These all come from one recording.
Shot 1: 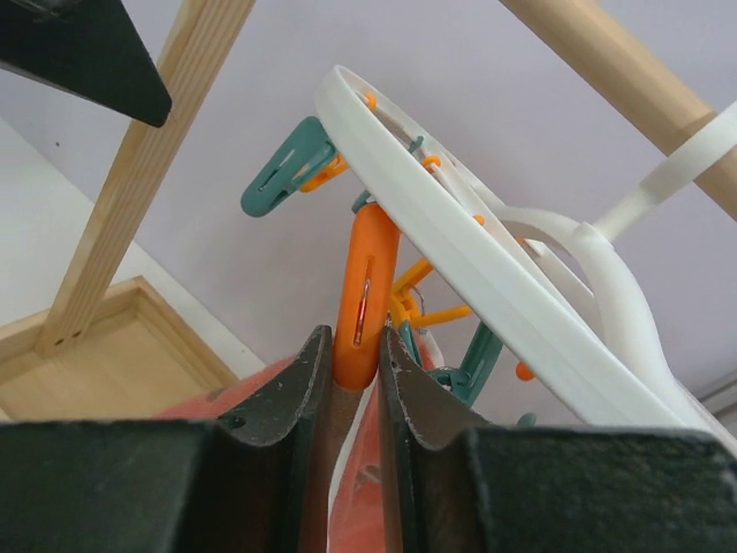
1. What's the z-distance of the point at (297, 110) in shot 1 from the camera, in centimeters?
54.1
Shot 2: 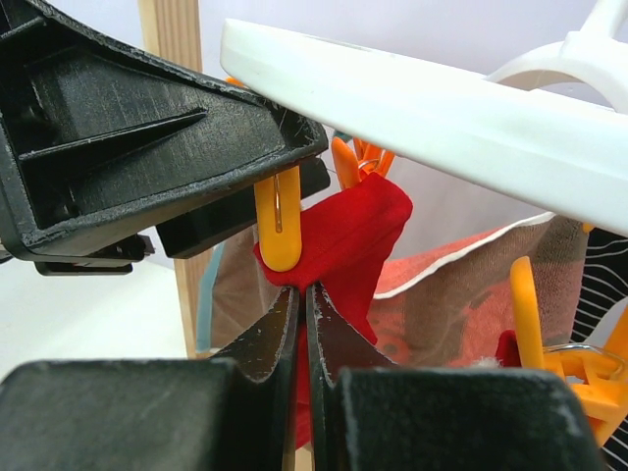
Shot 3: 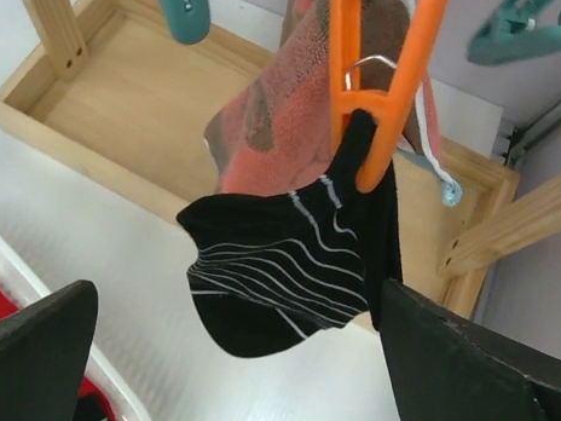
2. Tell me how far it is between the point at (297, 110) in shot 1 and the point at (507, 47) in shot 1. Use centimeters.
24.4
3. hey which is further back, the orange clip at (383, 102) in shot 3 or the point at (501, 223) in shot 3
point at (501, 223) in shot 3
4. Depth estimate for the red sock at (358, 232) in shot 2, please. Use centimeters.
14.6
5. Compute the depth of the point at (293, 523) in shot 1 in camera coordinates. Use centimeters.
6.1
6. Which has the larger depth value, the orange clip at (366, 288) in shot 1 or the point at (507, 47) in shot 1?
point at (507, 47) in shot 1
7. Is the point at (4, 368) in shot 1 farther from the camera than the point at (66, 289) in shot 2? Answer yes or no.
No.
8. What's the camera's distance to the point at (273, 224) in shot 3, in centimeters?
18.7
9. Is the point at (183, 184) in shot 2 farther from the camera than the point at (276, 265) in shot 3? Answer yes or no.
No.
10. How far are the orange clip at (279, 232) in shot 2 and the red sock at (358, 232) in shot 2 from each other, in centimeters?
3.3
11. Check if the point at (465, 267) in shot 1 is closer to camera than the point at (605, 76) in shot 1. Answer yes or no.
Yes.
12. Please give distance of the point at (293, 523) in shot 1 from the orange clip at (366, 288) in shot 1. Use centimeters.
8.6
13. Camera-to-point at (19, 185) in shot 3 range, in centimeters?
52.8
